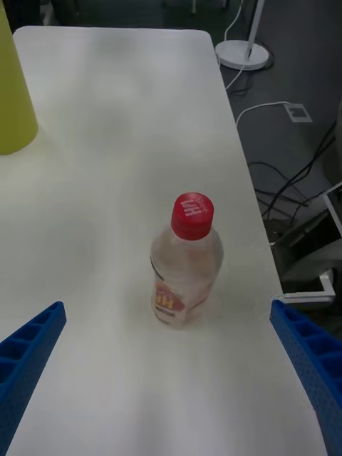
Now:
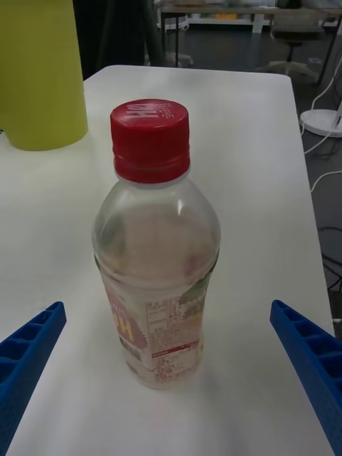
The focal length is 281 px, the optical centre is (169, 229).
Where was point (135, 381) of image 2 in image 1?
[166, 328]
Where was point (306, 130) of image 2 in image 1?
[222, 64]
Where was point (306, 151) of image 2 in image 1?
[224, 88]
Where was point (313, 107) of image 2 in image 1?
[226, 39]
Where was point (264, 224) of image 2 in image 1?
[219, 197]
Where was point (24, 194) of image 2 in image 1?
[11, 207]
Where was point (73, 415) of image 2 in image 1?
[135, 358]
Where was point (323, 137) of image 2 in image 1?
[238, 71]
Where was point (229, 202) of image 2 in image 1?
[189, 182]
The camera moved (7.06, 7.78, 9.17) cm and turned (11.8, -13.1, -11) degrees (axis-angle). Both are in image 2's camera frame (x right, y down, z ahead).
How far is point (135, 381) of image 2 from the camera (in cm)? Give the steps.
Same point in image 1: (166, 328)
Lens distortion: small
Without the rotation = (166, 328) rotated by (-11.8, 13.1, 11) degrees = (207, 405)
Disparity in x = 207 - 135 = 72 px
Pixels from centre = 207 - 169 = 38 px
Depth = (focal length · move right - pixels from centre · move ahead) / disparity = (281 · 7.06 - 38 · 9.17) / 72 = (1983.86 - 348.46) / 72 = 1635.4 / 72 = 22.7 cm
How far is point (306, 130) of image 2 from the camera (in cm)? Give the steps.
Same point in image 1: (222, 64)
Lens distortion: small
Without the rotation = (222, 64) rotated by (-11.8, 13.1, 11) degrees = (310, 143)
Disparity in y = 143 - 130 = 13 px
Pixels from centre = 143 - 229 = -86 px
Depth = (focal length · move down - pixels from centre · move ahead) / disparity = (281 · 7.78 - (-86) · 9.17) / 13 = (2186.18 - (-788.62)) / 13 = 2974.8 / 13 = 228.8 cm
